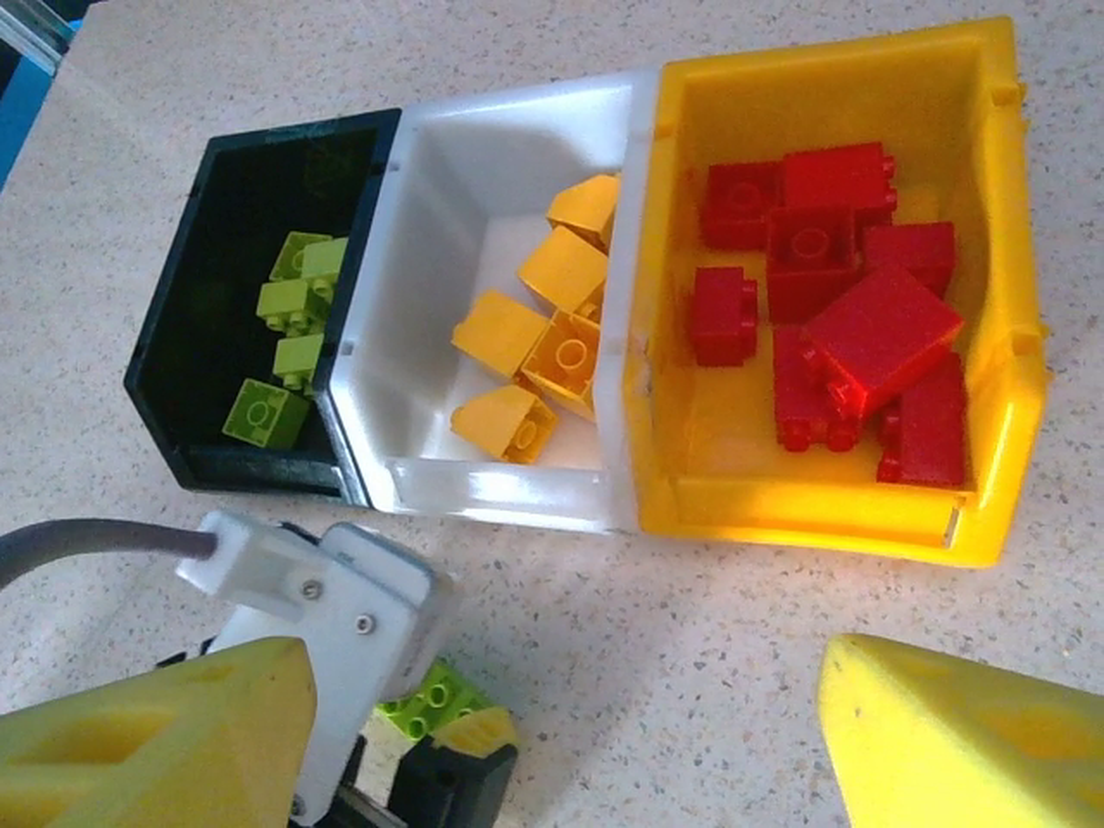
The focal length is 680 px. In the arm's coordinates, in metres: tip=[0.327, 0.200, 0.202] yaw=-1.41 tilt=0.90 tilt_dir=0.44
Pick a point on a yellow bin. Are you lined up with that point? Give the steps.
Yellow bin: pixel (828, 501)
Where the gripper would land, going straight down: (725, 688)
Offset right in the picture: about 0.045 m
Offset up in the picture: about 0.058 m
Picture right, in the arm's axes = (cos(yaw), sin(yaw)) = (cos(-1.41), sin(-1.41)) = (0.160, -0.987)
Picture up, in the arm's axes = (-sin(yaw), cos(yaw)) = (0.987, 0.160)
Move = offset right * picture right + offset up * picture up = 0.045 * (0.160, -0.987) + 0.058 * (0.987, 0.160) = (0.064, -0.035) m
Target = tip + move = (0.327, 0.200) + (0.064, -0.035) = (0.391, 0.165) m
Distance to move = sqrt(0.064^2 + (-0.035)^2) = 0.073 m
Lined up (within 0.02 m)? 0.073 >= 0.02, so no
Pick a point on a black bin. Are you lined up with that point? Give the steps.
Black bin: pixel (173, 345)
Where the gripper would land, going straight down: (725, 688)
Offset right in the picture: about -0.241 m
Offset up in the picture: about 0.158 m
Picture right, in the arm's axes = (cos(yaw), sin(yaw)) = (cos(-1.41), sin(-1.41)) = (0.160, -0.987)
Picture up, in the arm's axes = (-sin(yaw), cos(yaw)) = (0.987, 0.160)
Move = offset right * picture right + offset up * picture up = -0.241 * (0.160, -0.987) + 0.158 * (0.987, 0.160) = (0.117, 0.263) m
Target = tip + move = (0.327, 0.200) + (0.117, 0.263) = (0.444, 0.463) m
Distance to move = sqrt(0.117^2 + 0.263^2) = 0.288 m
Lined up (within 0.02 m)? 0.288 >= 0.02, so no
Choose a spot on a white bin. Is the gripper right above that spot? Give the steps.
White bin: pixel (501, 190)
Where the gripper would land, going straight down: (725, 688)
Offset right in the picture: about -0.082 m
Offset up in the picture: about 0.233 m
Picture right, in the arm's axes = (cos(yaw), sin(yaw)) = (cos(-1.41), sin(-1.41)) = (0.160, -0.987)
Picture up, in the arm's axes = (-sin(yaw), cos(yaw)) = (0.987, 0.160)
Move = offset right * picture right + offset up * picture up = -0.082 * (0.160, -0.987) + 0.233 * (0.987, 0.160) = (0.217, 0.118) m
Target = tip + move = (0.327, 0.200) + (0.217, 0.118) = (0.544, 0.318) m
Distance to move = sqrt(0.217^2 + 0.118^2) = 0.247 m
Lined up (within 0.02 m)? 0.247 >= 0.02, so no
